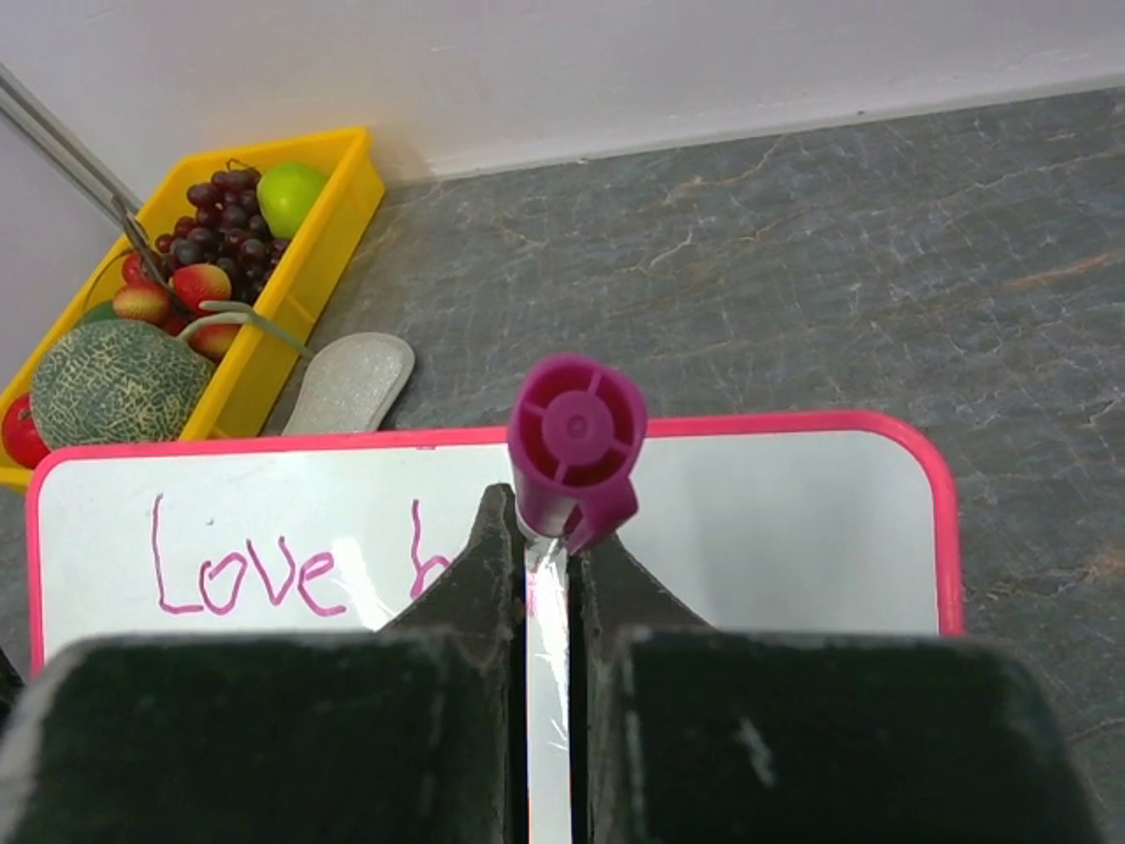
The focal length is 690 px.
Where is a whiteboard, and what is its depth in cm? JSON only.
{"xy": [779, 519], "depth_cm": 19.1}
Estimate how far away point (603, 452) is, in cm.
6.2
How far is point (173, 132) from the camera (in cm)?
70.0
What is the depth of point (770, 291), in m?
0.442
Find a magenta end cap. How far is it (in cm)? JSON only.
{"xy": [580, 417], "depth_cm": 6.1}
